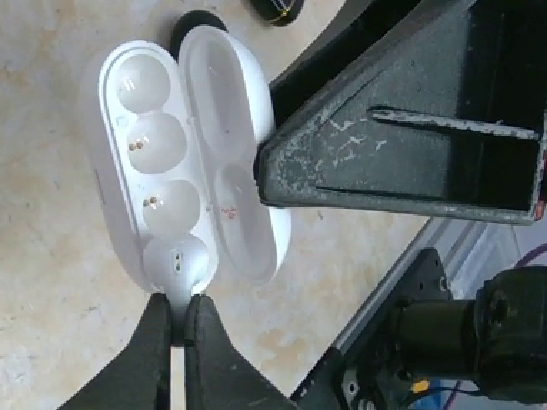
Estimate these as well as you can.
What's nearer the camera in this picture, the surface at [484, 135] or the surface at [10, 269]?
surface at [484, 135]
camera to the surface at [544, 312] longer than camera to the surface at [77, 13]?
yes
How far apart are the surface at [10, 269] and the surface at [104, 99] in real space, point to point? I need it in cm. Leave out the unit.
14.6
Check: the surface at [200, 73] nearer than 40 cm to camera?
yes
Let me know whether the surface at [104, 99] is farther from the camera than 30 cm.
no
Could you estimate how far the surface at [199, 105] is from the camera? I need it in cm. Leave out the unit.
15.6
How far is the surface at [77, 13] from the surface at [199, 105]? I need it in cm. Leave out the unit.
18.8
